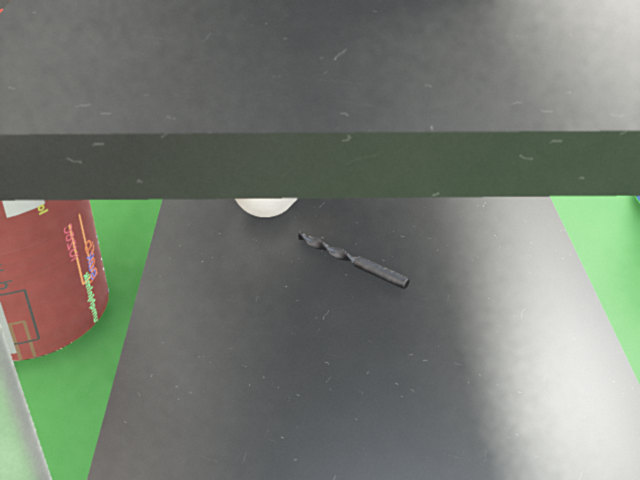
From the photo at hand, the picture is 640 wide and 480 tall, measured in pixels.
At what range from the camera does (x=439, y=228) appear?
1.164 feet

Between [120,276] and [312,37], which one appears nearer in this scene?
[312,37]

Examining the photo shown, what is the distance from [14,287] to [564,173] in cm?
21.0

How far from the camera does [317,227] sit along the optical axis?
13.98 inches

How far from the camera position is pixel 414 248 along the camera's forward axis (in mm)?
342

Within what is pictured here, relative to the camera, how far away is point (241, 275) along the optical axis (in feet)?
1.07

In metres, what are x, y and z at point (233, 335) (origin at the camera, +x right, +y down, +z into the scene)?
(-0.034, 0.037, 0.297)

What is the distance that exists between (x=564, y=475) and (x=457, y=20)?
5.96 inches

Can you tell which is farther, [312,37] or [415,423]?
[415,423]

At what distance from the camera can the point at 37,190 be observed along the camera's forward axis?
13.7 cm

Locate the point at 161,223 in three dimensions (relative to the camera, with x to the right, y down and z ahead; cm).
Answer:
(-7.4, -0.8, 35.7)

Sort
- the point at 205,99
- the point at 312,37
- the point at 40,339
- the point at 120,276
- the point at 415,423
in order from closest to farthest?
the point at 205,99, the point at 312,37, the point at 415,423, the point at 40,339, the point at 120,276

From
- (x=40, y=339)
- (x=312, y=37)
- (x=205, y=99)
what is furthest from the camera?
(x=40, y=339)

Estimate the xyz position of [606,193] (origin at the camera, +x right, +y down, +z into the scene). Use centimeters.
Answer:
(5.2, -0.8, 13.9)

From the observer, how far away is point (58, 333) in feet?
0.97

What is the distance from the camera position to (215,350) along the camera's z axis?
0.29 metres

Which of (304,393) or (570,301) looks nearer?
(304,393)

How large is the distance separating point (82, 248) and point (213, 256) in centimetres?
6.2

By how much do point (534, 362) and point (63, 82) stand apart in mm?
204

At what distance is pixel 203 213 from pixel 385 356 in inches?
4.89

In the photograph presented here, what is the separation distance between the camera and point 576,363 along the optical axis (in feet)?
0.94

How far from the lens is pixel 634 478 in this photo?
0.24 metres

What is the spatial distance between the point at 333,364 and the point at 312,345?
0.01 meters
